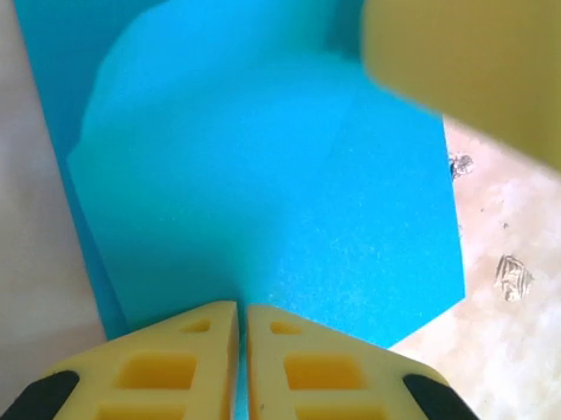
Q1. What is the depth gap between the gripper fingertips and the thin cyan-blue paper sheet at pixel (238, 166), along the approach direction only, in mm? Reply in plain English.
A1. In the pointing direction, the distance still to close between the jaws and the thin cyan-blue paper sheet at pixel (238, 166) is 14 millimeters.

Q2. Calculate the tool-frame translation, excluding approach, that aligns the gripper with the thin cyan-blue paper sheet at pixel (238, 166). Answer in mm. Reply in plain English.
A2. In the tool frame, pointing the fingers straight at the thin cyan-blue paper sheet at pixel (238, 166) calls for a shift of 1 millimeter to the left and 29 millimeters up.

